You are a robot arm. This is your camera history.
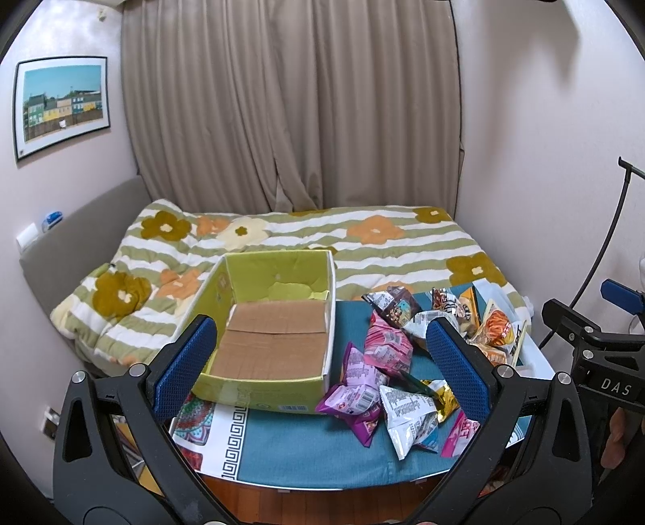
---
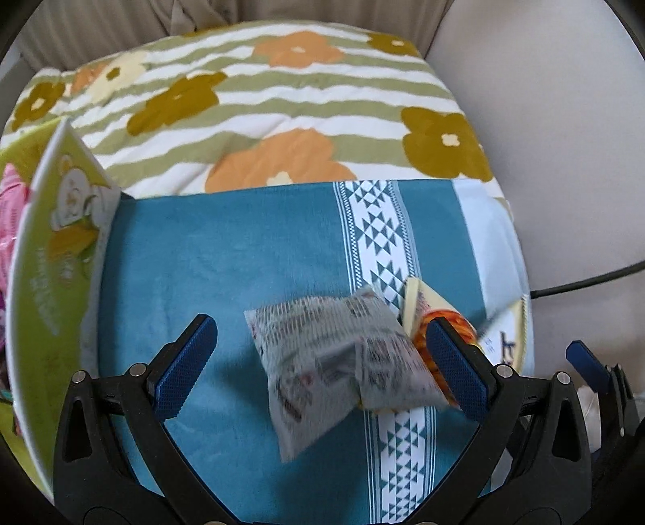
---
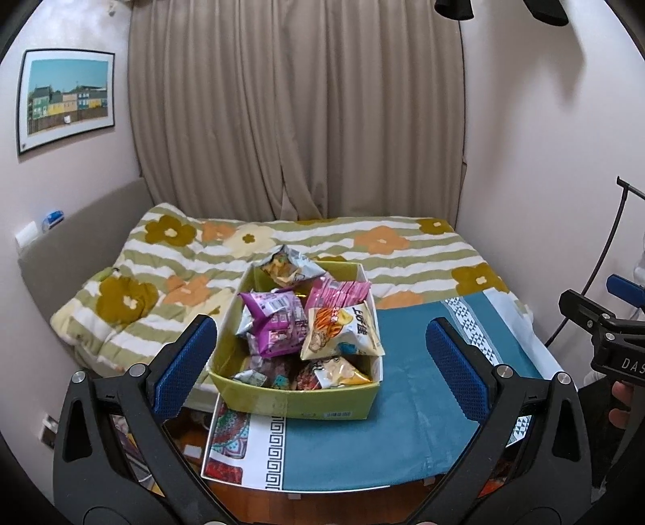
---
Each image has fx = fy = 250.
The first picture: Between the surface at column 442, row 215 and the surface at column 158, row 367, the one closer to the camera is the surface at column 158, row 367.
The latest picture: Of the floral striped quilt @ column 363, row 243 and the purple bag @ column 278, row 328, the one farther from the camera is the floral striped quilt.
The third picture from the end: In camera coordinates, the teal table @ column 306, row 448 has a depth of 0.29 metres.
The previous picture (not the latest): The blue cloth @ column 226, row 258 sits 0.20 metres from the camera.
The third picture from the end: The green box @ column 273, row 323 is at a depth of 0.53 metres.
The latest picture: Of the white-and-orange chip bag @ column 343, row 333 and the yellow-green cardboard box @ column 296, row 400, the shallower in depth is the yellow-green cardboard box.
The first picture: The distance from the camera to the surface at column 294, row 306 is 0.58 metres.
